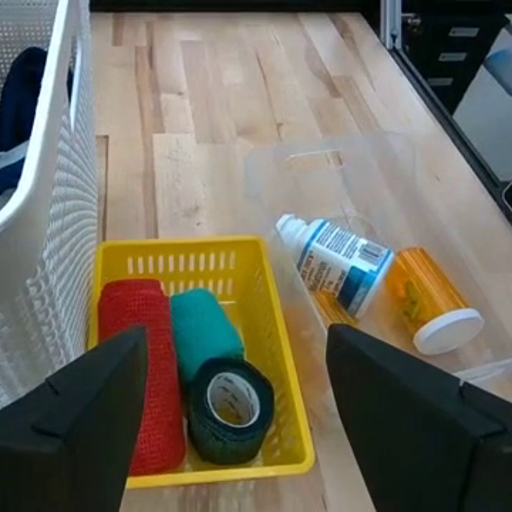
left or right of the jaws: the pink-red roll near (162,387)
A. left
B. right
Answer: A.
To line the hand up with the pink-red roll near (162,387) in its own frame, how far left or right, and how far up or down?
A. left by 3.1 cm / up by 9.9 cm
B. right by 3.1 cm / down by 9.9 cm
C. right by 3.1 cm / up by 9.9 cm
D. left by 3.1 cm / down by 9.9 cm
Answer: D.
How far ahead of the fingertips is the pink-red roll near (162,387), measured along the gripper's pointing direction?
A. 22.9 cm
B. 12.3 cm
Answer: B.
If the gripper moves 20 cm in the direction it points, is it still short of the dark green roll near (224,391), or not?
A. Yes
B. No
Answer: B.
